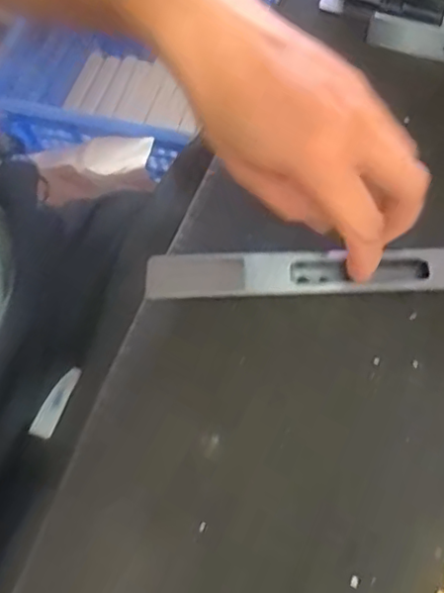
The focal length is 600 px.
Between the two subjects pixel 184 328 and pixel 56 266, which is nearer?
pixel 184 328

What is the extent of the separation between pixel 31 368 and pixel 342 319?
28.7cm

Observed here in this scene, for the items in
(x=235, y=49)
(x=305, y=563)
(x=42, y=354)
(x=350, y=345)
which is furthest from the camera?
(x=42, y=354)

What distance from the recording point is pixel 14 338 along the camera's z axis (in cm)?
52.1

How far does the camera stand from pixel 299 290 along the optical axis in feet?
1.086

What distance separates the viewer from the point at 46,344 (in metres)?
0.521

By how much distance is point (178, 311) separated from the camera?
33.6 centimetres

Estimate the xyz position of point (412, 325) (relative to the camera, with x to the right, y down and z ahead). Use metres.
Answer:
(0.106, 0.015, 0.332)

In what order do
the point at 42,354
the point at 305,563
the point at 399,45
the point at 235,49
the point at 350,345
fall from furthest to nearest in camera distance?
the point at 42,354 > the point at 399,45 > the point at 350,345 > the point at 305,563 > the point at 235,49

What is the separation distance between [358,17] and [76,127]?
39.2 cm

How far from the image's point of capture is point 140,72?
0.899 m

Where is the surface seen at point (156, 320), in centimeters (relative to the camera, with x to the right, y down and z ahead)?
(-3.4, 1.1, 33.6)

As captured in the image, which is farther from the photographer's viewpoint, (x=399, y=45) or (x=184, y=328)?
(x=399, y=45)

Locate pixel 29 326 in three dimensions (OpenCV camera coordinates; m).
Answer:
(-0.156, 0.020, 0.523)

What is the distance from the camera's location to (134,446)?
31.8 cm

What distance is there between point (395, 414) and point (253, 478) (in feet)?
0.258

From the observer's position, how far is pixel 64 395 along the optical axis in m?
0.479

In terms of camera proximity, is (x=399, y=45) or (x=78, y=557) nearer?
(x=78, y=557)

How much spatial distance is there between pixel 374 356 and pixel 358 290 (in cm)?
3.6

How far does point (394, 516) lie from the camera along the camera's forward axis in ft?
1.001

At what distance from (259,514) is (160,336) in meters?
0.099

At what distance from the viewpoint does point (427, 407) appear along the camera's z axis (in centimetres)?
32.0

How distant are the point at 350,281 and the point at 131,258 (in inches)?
9.99
